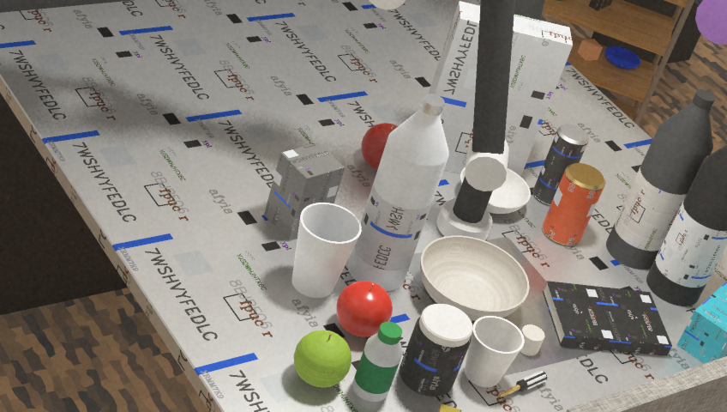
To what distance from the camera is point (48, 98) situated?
2244mm

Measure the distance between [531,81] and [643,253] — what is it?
1.070ft

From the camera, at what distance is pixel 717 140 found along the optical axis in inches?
162.71

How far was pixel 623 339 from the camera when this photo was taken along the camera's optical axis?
2.095 meters

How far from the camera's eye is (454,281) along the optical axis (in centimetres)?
213.0

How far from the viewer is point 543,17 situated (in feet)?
14.635

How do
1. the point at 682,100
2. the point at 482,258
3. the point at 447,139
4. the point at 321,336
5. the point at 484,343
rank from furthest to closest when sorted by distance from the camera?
the point at 682,100 > the point at 447,139 > the point at 482,258 > the point at 484,343 > the point at 321,336

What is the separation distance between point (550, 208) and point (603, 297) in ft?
0.608

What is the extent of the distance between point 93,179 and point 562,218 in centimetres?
73.1

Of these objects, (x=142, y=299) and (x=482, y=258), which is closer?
(x=142, y=299)

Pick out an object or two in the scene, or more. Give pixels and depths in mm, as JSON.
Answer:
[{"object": "bottle", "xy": [401, 197], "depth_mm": 1976}, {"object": "box", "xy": [302, 185], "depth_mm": 2057}]

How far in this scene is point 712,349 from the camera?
2115 mm

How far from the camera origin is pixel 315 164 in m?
2.077

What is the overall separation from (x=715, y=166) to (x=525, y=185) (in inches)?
13.30

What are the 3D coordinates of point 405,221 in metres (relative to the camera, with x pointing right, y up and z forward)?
(0.060, -0.022, 2.001)

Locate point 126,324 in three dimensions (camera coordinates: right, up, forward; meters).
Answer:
(-0.488, -0.243, 2.935)

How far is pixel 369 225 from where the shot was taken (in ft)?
6.656

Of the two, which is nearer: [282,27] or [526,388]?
[526,388]
